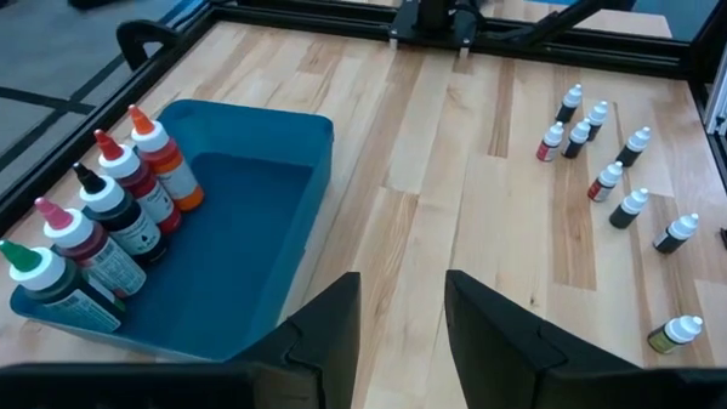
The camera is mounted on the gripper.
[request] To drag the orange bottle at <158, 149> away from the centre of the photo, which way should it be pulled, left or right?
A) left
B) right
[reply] A
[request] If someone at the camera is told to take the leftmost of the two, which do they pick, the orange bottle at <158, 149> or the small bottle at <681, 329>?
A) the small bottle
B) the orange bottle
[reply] B
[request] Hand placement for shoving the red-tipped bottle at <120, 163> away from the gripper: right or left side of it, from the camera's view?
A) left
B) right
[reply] B
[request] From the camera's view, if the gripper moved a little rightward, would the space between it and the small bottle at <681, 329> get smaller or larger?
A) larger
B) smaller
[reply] B
